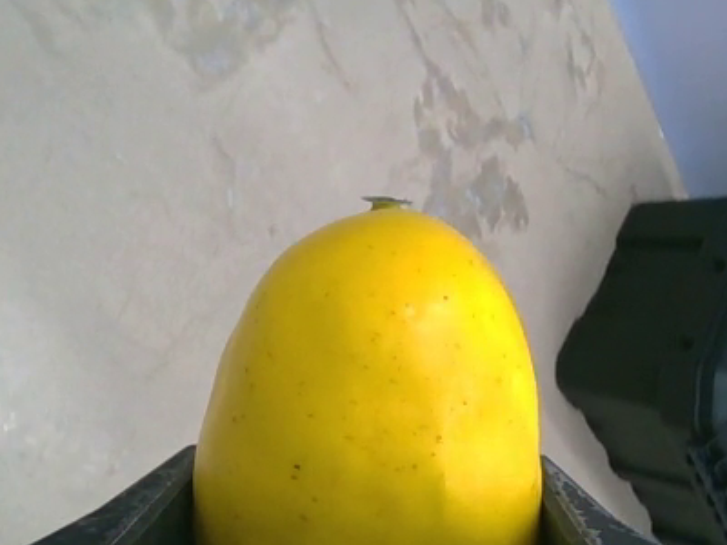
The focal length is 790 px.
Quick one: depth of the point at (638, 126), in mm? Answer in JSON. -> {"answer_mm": 606}
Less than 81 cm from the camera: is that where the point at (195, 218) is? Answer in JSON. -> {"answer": true}
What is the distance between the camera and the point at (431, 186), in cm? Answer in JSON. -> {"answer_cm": 44.0}
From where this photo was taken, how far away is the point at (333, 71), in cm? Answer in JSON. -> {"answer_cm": 38.7}
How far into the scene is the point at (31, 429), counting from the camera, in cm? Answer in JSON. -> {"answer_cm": 29.2}
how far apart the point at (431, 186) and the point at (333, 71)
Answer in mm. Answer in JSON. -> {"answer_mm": 89}
